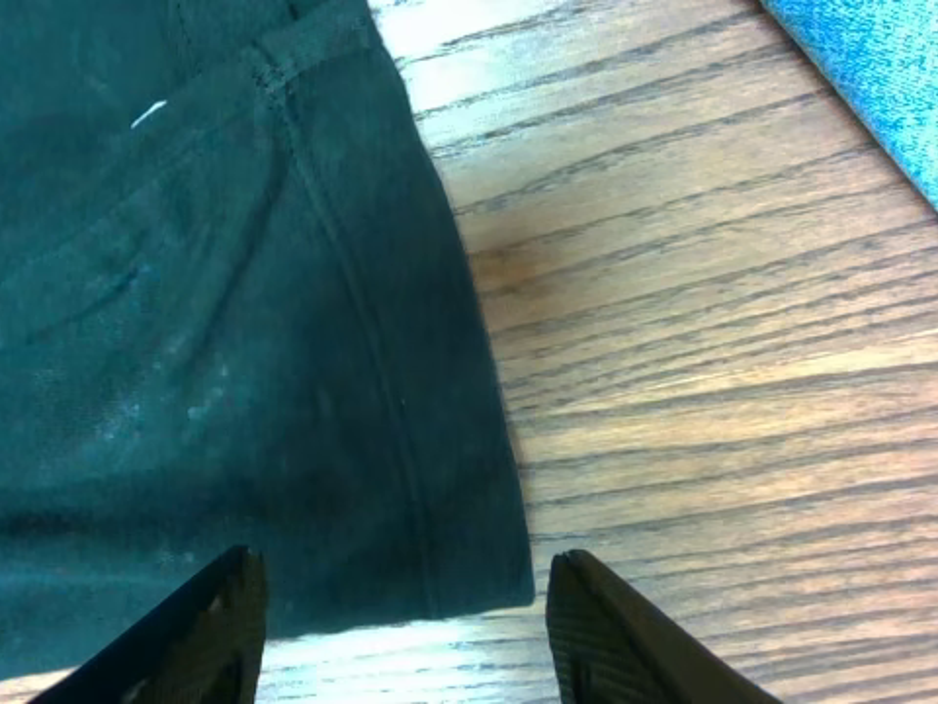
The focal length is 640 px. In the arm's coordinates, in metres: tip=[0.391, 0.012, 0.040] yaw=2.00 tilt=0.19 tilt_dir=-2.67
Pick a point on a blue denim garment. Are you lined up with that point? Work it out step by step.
Blue denim garment: pixel (929, 59)
Where the gripper would land: (406, 456)
Gap right in the picture: about 0.088 m
Gap up in the picture: about 0.080 m
Picture right, in the arm's axes = (cos(yaw), sin(yaw)) = (cos(2.00), sin(2.00)) = (-0.416, 0.909)
Picture up, in the arm's axes = (-sin(yaw), cos(yaw)) = (-0.909, -0.416)
Move = gap right * picture right + gap up * picture up = 0.088 * (-0.416, 0.909) + 0.080 * (-0.909, -0.416) = (-0.109, 0.047) m
New position = tip + move = (0.391, 0.012) + (-0.109, 0.047) = (0.282, 0.059) m
Distance to move = sqrt((-0.109)^2 + 0.047^2) = 0.119 m
Lined up (within 0.02 m)? 0.119 >= 0.02, so no
